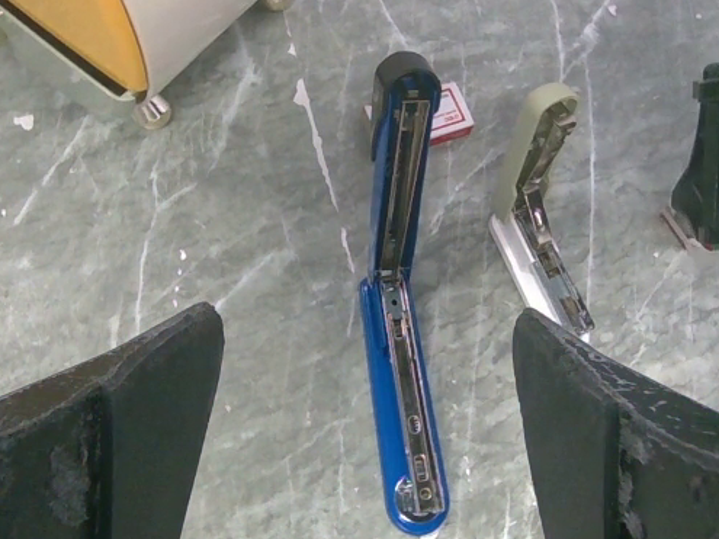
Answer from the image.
Q: Hey, is the stapler within 29 cm of your fingertips right now? Reply YES or NO.
A: YES
